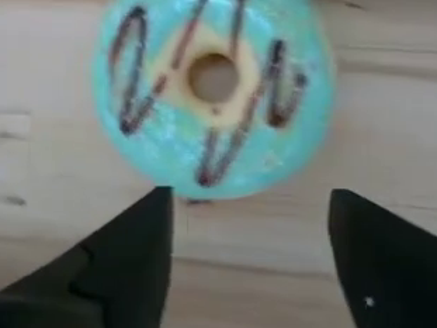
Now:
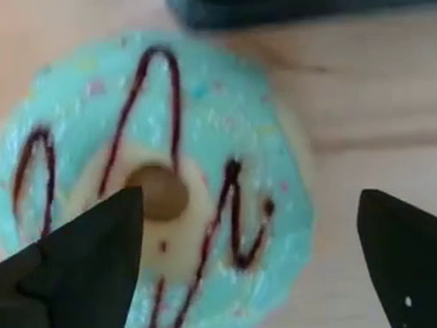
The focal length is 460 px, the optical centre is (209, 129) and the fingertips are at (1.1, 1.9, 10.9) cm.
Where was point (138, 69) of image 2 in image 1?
out of view
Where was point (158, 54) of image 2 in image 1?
out of view
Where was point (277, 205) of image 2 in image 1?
[307, 80]
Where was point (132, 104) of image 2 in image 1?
out of view
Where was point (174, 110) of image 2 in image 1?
[238, 3]
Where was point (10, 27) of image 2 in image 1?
out of view
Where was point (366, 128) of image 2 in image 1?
[381, 57]
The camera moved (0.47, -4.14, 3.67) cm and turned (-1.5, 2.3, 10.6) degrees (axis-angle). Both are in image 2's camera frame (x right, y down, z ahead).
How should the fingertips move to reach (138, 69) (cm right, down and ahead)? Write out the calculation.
Same point in image 1: out of view, so can't triangulate
Depth by eye ≈ 11.0 cm
Right of the camera = (x - centre x) × depth / focal length = (138 - 209) × 11.0 / 460 = -1.7 cm
Down from the camera = (y - centre y) × depth / focal length = (69 - 129) × 11.0 / 460 = -1.4 cm
Offset = (right, down, depth) - fingertips = (-1.7, -1.4, 11.0) - (1.1, 1.9, 10.9) = (-2.8, -3.3, 0.1) cm
Between the fingers? no
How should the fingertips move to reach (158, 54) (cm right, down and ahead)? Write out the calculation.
Same point in image 1: out of view, so can't triangulate
Depth by eye ≈ 11.0 cm
Right of the camera = (x - centre x) × depth / focal length = (158 - 209) × 11.0 / 460 = -1.2 cm
Down from the camera = (y - centre y) × depth / focal length = (54 - 129) × 11.0 / 460 = -1.8 cm
Offset = (right, down, depth) - fingertips = (-1.2, -1.8, 11.0) - (1.1, 1.9, 10.9) = (-2.3, -3.7, 0.1) cm
Between the fingers? no
